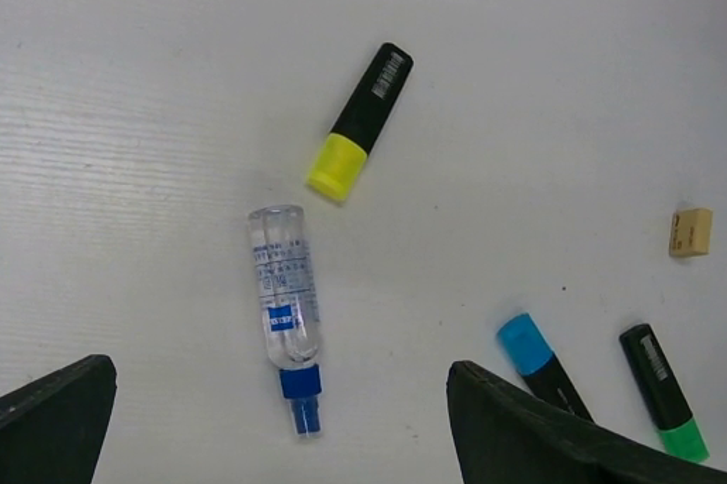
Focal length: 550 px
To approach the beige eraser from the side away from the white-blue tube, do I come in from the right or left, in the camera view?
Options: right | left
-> right
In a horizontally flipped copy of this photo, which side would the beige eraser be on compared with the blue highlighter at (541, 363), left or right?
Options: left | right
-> left
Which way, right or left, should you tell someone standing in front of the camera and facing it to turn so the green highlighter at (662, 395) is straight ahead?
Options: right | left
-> left
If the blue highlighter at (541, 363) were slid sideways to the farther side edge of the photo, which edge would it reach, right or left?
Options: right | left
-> left
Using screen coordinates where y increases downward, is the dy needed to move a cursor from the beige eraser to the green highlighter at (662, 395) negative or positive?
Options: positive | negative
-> positive
